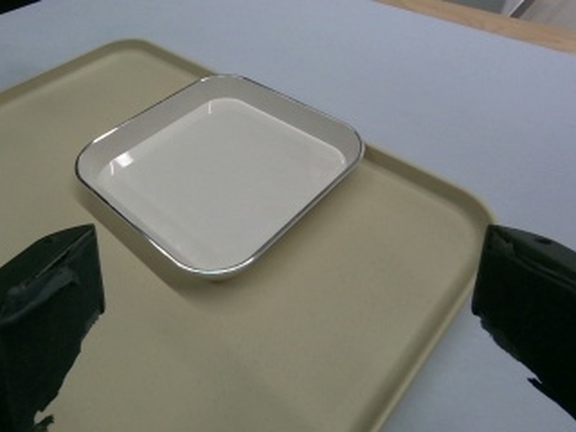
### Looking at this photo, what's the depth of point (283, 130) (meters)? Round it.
about 0.30 m

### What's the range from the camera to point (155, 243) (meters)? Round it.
about 0.21 m

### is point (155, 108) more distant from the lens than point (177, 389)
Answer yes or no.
yes

